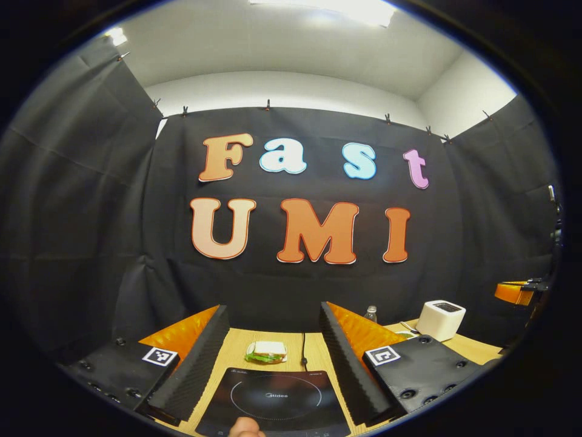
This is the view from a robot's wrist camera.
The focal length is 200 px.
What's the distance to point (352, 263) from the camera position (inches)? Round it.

Roughly 35 in

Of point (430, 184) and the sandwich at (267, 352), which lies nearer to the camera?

The sandwich at (267, 352)

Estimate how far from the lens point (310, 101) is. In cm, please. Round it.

Roughly 124 cm

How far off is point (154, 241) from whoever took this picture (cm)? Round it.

Roughly 83 cm

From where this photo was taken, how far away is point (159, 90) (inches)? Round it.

Roughly 43 in

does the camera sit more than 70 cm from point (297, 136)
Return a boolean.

True

